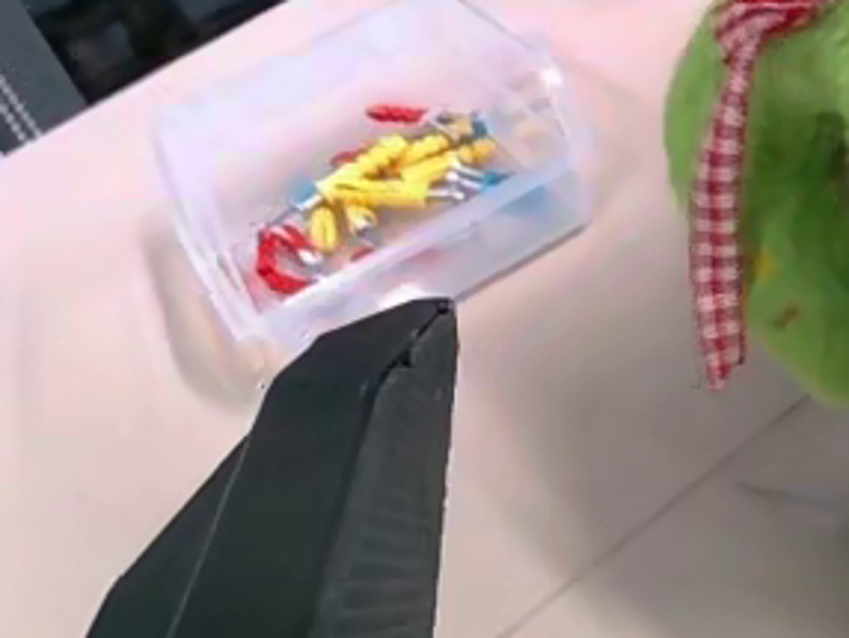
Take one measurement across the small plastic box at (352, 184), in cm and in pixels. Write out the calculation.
Actual size ≈ 12.3 cm
Endpoints: (195, 261), (563, 82)
Size in pixels = √((563 - 195)² + (261 - 82)²) = 409 px
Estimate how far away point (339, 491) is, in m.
0.068
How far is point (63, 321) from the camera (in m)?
0.389
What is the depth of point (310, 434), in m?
0.073
